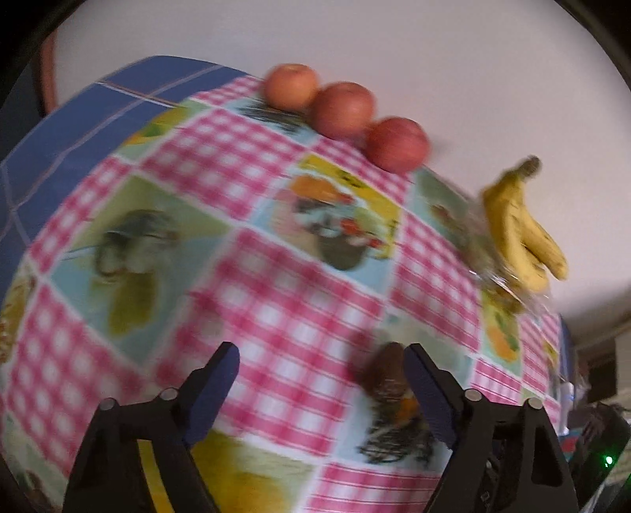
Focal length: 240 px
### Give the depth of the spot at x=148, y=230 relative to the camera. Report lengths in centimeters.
14.1 cm

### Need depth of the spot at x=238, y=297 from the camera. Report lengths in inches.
5.9 in

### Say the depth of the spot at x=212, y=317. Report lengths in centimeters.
13.9 cm

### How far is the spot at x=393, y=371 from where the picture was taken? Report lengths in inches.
5.5 in

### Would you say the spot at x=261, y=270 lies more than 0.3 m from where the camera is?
No

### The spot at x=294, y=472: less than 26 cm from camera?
Yes

